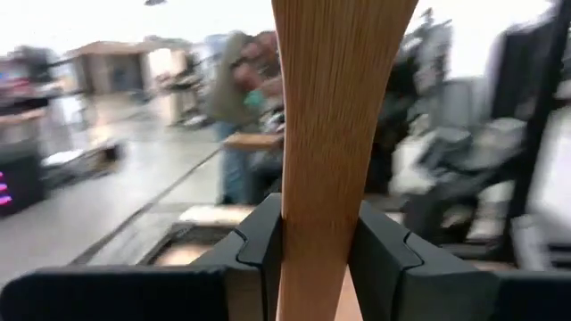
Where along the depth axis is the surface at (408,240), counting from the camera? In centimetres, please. 7.0
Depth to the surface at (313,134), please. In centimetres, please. 7.5
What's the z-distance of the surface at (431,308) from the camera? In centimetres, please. 5.0
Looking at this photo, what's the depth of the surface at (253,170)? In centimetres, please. 184.5
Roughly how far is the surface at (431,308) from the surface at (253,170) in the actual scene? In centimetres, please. 181.1
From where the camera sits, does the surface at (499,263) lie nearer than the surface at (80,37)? yes
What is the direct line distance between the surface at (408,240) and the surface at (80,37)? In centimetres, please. 516.7
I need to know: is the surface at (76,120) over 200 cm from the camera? yes
